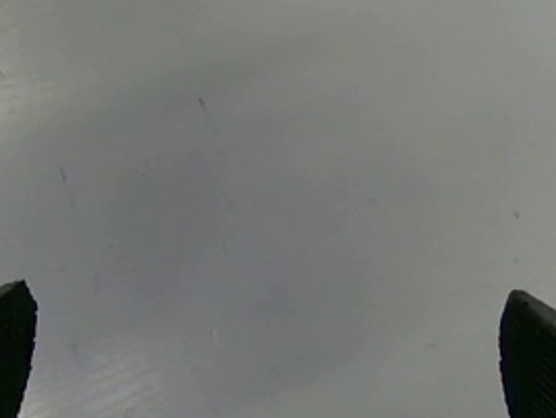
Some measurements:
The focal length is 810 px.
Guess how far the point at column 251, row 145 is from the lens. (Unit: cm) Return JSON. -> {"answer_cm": 34.6}
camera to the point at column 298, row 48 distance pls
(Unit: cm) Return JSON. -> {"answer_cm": 34.8}
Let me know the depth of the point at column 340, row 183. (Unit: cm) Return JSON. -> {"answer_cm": 36.0}
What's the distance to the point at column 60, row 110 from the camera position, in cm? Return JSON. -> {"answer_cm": 32.0}
